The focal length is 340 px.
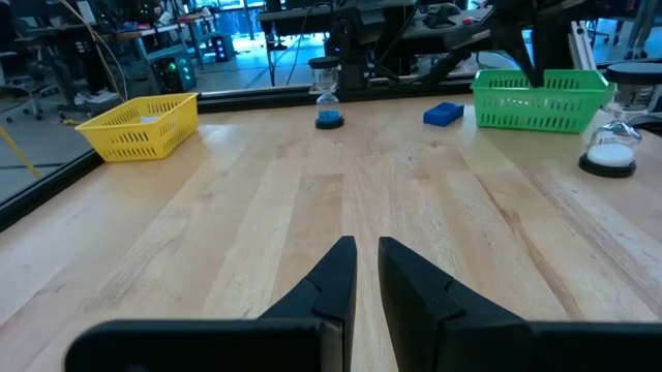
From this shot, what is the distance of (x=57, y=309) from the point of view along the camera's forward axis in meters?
0.240

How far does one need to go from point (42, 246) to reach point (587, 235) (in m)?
0.471

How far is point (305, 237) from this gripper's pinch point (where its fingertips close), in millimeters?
181

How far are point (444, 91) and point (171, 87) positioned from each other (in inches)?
152.43

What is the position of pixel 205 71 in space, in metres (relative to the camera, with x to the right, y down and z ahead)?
(-1.592, -1.460, 4.132)

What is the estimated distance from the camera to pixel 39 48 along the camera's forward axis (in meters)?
3.083

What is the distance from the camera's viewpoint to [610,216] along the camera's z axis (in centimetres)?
27.1

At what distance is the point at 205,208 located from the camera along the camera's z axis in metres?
0.343

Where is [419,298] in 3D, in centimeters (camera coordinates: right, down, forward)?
(1.7, 2.2, 6.8)

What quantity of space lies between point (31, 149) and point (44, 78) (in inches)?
35.41

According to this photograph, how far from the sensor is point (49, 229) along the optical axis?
33.3cm

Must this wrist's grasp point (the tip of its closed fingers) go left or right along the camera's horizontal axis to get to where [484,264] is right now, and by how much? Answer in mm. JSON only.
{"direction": "right", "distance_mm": 98}

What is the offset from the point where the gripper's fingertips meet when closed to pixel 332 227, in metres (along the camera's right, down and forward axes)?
(-0.011, 0.015, 0.185)

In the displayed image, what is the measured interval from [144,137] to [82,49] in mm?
3781

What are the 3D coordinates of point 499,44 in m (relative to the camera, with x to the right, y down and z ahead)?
(0.197, -0.172, 0.396)

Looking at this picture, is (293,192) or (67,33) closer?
(293,192)

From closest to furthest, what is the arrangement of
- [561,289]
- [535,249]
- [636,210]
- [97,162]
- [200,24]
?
[561,289]
[535,249]
[636,210]
[97,162]
[200,24]

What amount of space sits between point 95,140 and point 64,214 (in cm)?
12.7

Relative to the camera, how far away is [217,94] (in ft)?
2.235

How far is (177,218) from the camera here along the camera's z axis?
330mm

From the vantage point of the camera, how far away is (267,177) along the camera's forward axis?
39.0 cm

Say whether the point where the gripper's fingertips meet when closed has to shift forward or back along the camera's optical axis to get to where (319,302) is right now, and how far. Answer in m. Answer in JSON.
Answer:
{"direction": "back", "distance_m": 0.045}

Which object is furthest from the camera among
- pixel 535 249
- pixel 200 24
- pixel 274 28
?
pixel 200 24

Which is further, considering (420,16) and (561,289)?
(420,16)

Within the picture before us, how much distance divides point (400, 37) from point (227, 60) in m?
3.881

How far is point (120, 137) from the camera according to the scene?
17.31 inches

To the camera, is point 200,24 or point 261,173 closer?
point 261,173
